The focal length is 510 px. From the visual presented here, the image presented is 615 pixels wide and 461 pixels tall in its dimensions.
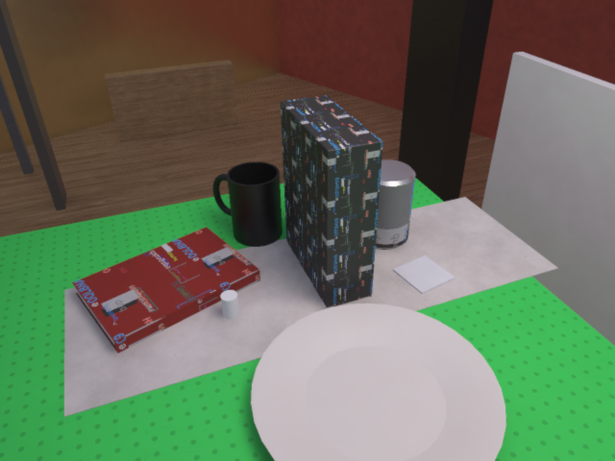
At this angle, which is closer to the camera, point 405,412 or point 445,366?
point 405,412

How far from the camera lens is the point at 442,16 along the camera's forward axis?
213.7 cm

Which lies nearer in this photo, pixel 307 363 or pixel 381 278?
pixel 307 363

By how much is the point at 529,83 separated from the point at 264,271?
23.87 inches

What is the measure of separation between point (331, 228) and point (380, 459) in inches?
9.36

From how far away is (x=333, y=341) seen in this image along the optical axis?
0.577m

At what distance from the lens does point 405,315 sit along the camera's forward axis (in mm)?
594

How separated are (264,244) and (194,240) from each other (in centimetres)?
10.0

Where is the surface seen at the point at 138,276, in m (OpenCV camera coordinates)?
(-0.218, 0.059, 0.661)

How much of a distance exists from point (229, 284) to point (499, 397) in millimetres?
335

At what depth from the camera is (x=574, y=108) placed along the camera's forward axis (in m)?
0.845

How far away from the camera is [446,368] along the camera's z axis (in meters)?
0.541

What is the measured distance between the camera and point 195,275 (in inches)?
26.02

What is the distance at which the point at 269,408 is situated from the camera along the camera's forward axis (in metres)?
0.493

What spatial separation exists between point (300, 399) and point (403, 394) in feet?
0.343

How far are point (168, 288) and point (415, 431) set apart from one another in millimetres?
338

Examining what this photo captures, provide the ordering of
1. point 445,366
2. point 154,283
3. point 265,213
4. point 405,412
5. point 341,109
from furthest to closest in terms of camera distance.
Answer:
point 265,213 > point 154,283 > point 341,109 > point 445,366 > point 405,412

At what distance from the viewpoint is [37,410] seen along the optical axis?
0.515m

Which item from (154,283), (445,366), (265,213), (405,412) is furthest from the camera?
(265,213)

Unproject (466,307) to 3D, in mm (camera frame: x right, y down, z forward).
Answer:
(196, 95, 631)

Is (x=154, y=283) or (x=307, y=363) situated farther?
(x=154, y=283)

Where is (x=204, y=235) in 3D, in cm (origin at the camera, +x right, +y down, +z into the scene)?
(-14.9, 0.8, 73.6)

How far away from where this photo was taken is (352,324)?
1.942 feet
